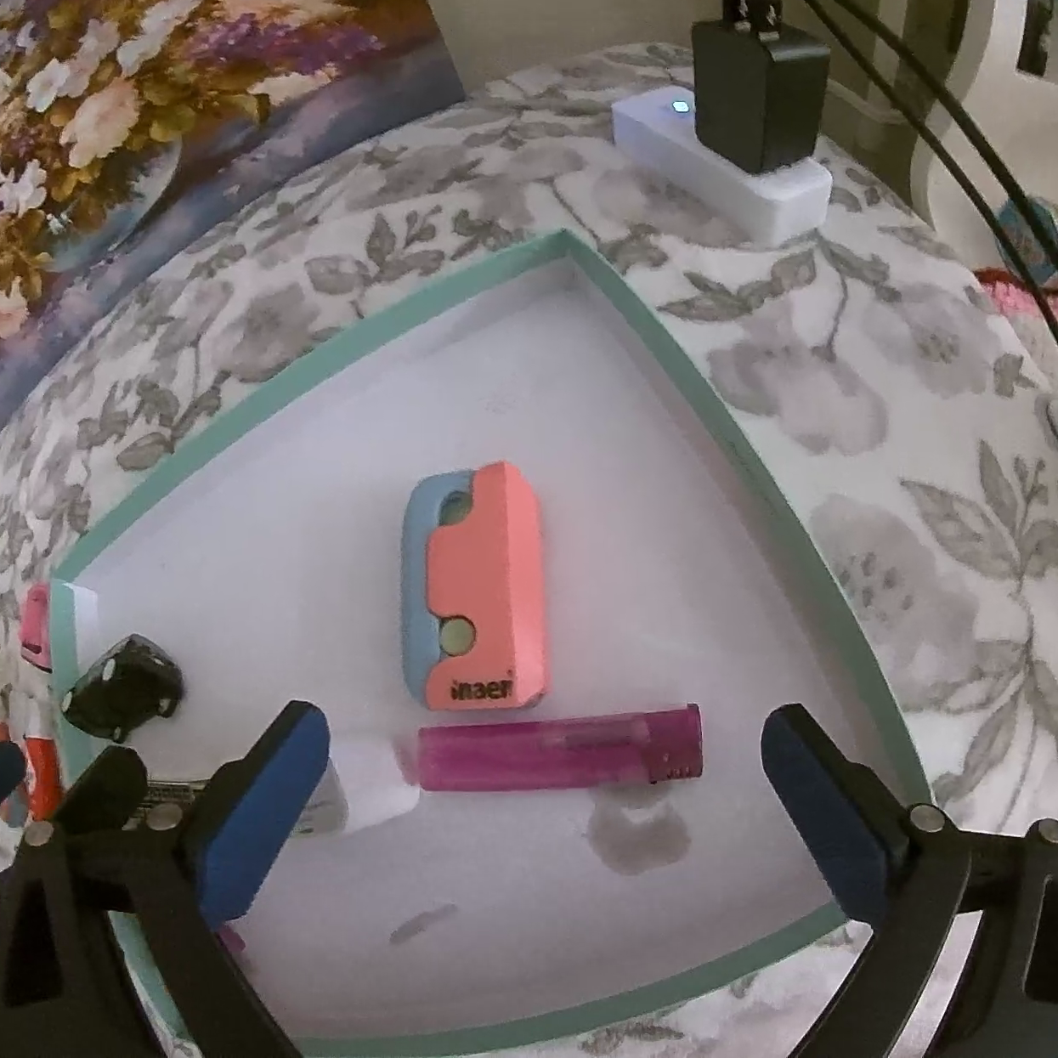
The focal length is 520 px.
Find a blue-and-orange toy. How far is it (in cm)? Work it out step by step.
Location: (472, 576)
Edge pixels: (401, 587), (544, 584)
Apparent span = √((544 - 401)² + (587 - 584)²) = 143 px
True span ≈ 4.1 cm
Depth = focal length · true span / apparent span = 520 · 4.1 / 143 = 14.9 cm
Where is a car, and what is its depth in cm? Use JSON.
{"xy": [132, 687], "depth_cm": 15.2}
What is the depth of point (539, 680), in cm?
13.3
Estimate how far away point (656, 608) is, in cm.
14.9
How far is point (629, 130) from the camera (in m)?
0.20
